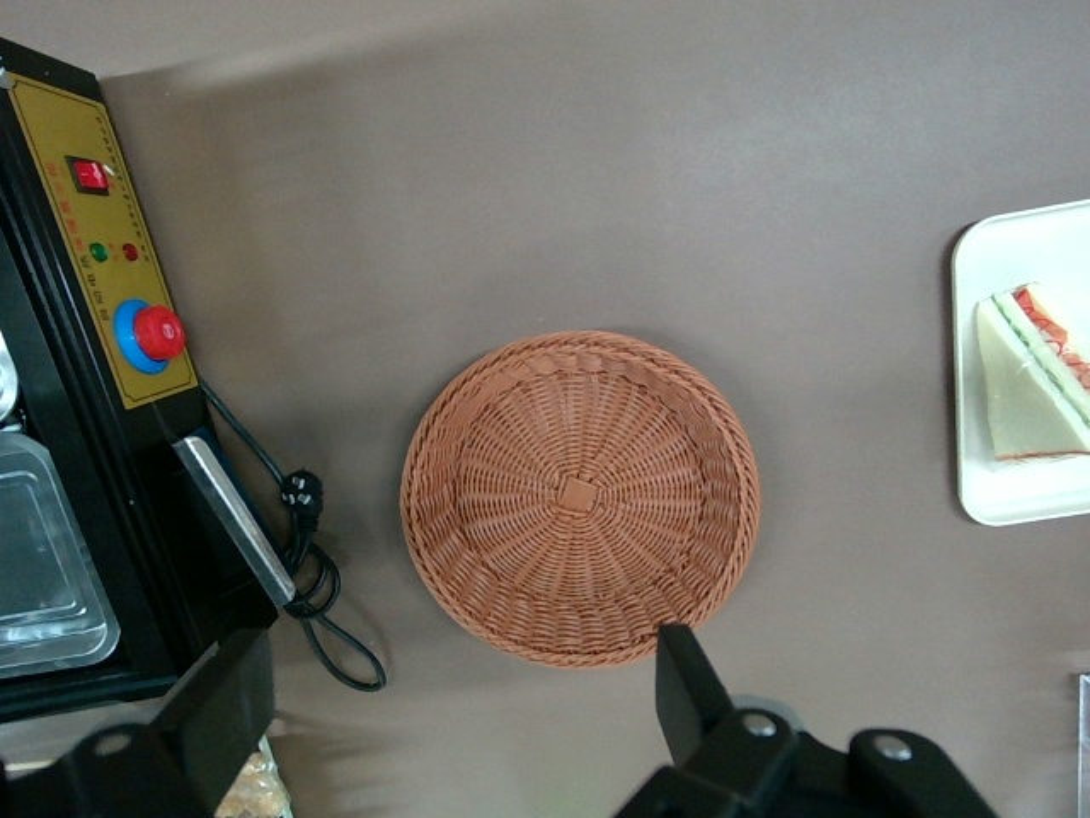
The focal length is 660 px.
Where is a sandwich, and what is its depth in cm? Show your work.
Position in the image: (1034, 365)
Endpoints: (1025, 284), (1047, 455)
Apparent span = √((1047 - 1025)² + (455 - 284)²) = 172 px
Real span ≈ 14.0 cm
Distance from the camera = focal length · real span / apparent span = 660 · 14.0 / 172 = 53.7 cm
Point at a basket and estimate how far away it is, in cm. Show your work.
Position in the image: (581, 495)
Endpoints: (402, 499), (758, 499)
Apparent span = 758 - 402 = 356 px
Real span ≈ 29.0 cm
Distance from the camera = focal length · real span / apparent span = 660 · 29.0 / 356 = 53.8 cm
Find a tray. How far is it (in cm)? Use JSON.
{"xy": [1009, 251], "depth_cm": 52.9}
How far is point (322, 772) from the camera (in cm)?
68.1
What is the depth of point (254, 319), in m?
0.570
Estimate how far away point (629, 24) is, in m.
0.505
